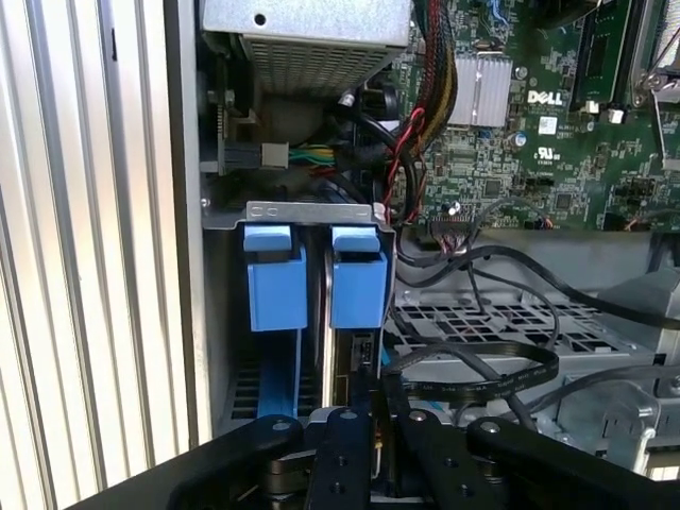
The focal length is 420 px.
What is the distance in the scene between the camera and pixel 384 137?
0.206 m

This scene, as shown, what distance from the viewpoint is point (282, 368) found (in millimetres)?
257

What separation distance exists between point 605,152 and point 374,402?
0.282m

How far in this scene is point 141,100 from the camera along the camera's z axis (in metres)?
0.271

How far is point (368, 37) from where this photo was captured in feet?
0.420

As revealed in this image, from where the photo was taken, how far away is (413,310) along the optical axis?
305 mm

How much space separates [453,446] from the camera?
0.298 feet

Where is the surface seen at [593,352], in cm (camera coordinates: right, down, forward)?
(15.6, 5.6, 25.5)

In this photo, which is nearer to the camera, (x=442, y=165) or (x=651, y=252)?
(x=442, y=165)

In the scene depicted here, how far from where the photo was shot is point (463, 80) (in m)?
0.272

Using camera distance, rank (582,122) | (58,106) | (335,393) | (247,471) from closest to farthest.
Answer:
(247,471) < (335,393) < (58,106) < (582,122)

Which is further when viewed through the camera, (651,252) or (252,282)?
(651,252)

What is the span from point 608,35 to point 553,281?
0.560ft

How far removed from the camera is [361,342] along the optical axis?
0.554 ft

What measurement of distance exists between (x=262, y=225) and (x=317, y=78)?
85 mm

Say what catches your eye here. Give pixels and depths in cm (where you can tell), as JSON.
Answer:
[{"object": "disk", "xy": [342, 356], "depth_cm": 17.0}, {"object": "flat black cable", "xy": [478, 390]}]

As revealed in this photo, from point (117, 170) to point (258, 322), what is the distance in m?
0.191

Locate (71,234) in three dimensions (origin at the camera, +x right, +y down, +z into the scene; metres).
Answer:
(-0.182, -0.018, 0.283)
